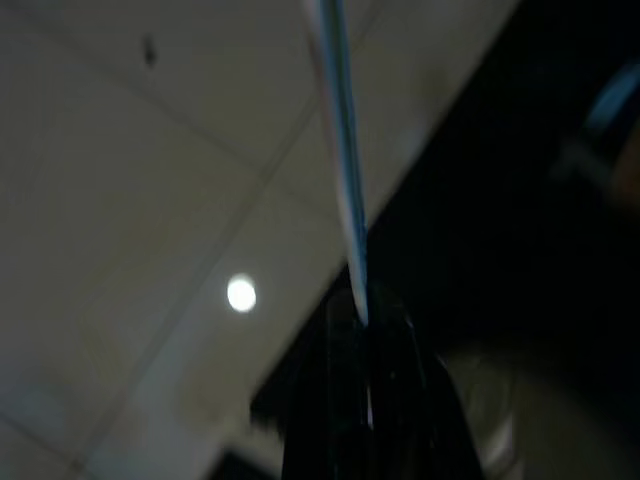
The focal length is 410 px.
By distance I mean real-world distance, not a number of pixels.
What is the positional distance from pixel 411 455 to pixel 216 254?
81.1cm

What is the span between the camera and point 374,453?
6.9 cm

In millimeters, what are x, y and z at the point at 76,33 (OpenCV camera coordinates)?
(-525, -437, 861)

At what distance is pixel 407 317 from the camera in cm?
8.9

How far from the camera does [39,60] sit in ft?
2.84

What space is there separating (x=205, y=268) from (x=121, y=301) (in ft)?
0.64

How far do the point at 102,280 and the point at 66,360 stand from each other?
7.47 inches

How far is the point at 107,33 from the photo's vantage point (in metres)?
0.86

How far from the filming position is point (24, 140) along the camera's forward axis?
0.87 metres

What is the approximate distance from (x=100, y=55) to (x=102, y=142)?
185 mm

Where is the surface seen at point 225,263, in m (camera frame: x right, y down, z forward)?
(-0.203, 0.050, 0.840)

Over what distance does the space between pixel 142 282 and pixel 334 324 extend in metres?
0.86

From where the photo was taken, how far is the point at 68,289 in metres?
0.86

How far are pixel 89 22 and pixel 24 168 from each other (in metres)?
0.34

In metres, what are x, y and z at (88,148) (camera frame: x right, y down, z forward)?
(-0.502, -0.194, 0.865)

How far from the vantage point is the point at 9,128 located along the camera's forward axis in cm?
87.0

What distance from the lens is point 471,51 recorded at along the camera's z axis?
2.808 feet

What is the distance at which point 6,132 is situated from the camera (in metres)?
0.87
